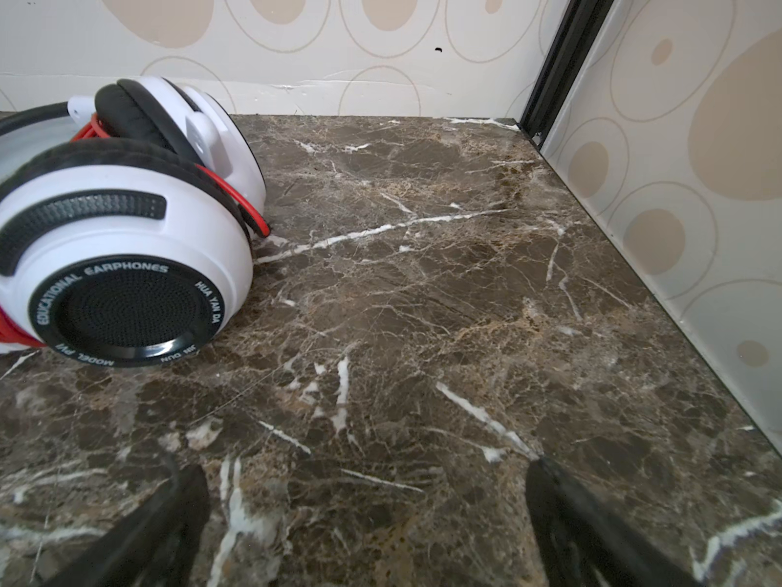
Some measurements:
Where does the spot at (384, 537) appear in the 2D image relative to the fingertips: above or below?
Below.
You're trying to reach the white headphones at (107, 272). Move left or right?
Left.
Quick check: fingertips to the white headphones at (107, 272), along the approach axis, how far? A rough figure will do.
About 5 centimeters.
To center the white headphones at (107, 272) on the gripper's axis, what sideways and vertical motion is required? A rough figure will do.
Left: 9 centimeters / up: 4 centimeters.
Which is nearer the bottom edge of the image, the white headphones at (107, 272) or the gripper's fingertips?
The gripper's fingertips.
